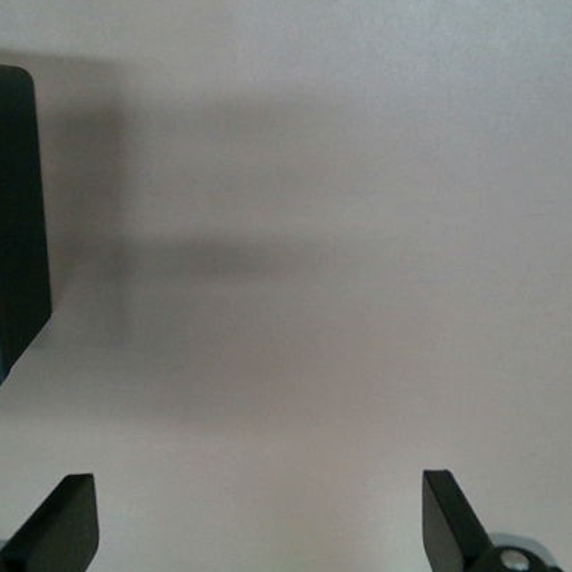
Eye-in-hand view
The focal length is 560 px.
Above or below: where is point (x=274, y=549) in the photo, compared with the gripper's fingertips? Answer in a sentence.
In the photo, point (x=274, y=549) is below the gripper's fingertips.
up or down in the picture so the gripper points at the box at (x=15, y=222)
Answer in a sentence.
Move up in the image.
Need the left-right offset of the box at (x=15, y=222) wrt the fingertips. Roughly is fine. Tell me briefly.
Probably 20 centimeters to the left.
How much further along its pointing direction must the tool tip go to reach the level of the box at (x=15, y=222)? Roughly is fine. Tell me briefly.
Close to 27 centimeters.
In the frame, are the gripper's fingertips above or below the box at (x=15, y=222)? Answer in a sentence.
In the frame, the gripper's fingertips are below the box at (x=15, y=222).
